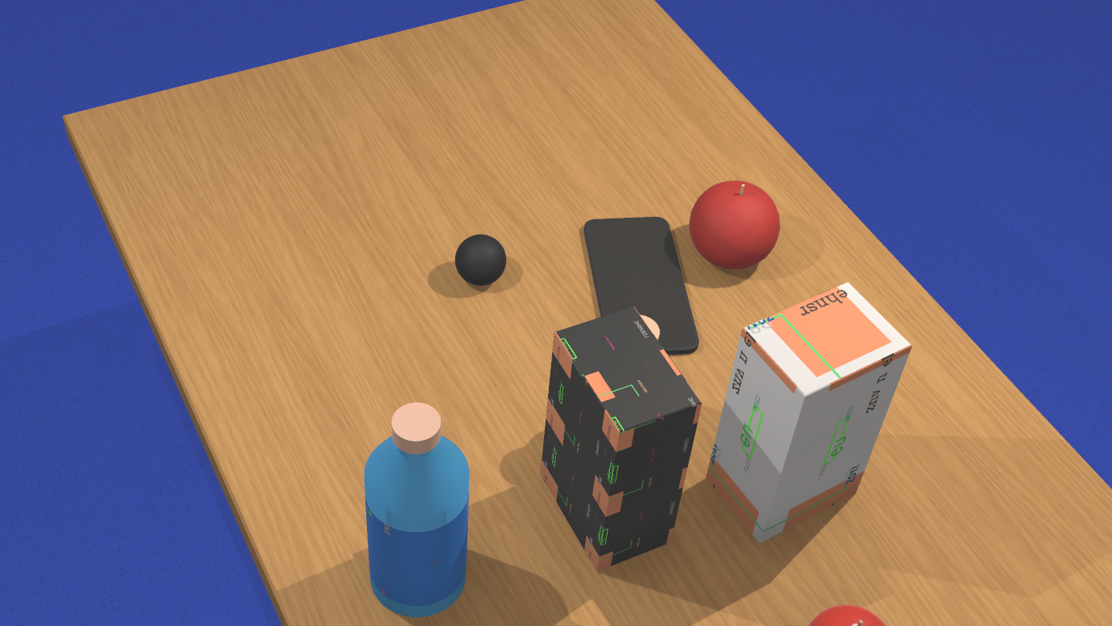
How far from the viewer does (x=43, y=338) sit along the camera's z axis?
2.281 meters

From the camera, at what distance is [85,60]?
277.3 centimetres

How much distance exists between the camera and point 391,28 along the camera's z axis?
291.2 cm

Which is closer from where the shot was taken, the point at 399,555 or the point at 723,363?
the point at 399,555

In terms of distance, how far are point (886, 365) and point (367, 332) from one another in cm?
42.3

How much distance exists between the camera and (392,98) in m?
1.332

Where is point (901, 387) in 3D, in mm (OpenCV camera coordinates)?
(279, 60, 1126)

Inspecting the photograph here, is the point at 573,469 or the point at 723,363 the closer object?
the point at 573,469

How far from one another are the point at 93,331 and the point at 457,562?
1.539 m

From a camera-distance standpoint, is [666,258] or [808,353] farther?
[666,258]

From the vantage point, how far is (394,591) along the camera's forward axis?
0.936 meters

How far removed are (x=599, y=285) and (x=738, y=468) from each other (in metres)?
0.235

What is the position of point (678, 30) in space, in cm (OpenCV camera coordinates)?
(12.6, -29.0, 143.6)

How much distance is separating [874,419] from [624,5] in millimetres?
643

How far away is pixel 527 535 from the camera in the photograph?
39.64 inches

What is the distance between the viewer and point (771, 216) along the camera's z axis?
1.166 meters

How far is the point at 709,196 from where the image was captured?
46.15 inches
